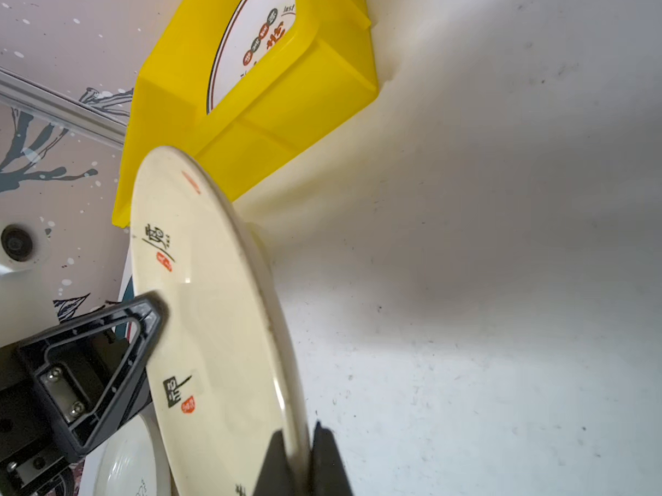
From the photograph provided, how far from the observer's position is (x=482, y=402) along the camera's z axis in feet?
0.670

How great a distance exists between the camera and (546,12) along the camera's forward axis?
22.6 centimetres

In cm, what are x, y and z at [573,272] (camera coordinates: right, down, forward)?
(11.6, 1.1, 18.9)

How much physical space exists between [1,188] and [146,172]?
0.696m

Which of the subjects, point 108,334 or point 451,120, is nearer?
point 108,334

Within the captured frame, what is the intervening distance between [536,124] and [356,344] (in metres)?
0.170

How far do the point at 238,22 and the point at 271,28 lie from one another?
5.7cm

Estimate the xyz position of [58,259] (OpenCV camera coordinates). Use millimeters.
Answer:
(-518, 20, 657)

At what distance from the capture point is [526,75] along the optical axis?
0.739ft

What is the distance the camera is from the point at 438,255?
239mm

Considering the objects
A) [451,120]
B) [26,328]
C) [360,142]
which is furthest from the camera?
[360,142]

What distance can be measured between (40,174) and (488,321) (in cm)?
79.4

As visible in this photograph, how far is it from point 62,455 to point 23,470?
0.017 meters

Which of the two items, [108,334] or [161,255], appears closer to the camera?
[161,255]

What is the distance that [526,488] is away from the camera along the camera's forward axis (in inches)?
7.21

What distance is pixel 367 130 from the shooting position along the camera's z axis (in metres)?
0.306

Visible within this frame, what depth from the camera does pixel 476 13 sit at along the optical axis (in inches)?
10.18

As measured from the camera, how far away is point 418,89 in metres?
0.278

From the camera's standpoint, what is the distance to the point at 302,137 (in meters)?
0.338

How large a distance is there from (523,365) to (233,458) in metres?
0.146

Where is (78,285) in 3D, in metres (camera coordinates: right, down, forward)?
(-0.491, 0.068, 0.677)

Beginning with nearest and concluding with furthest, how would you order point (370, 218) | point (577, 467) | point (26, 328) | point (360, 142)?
1. point (577, 467)
2. point (26, 328)
3. point (370, 218)
4. point (360, 142)

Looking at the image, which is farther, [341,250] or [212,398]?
[341,250]
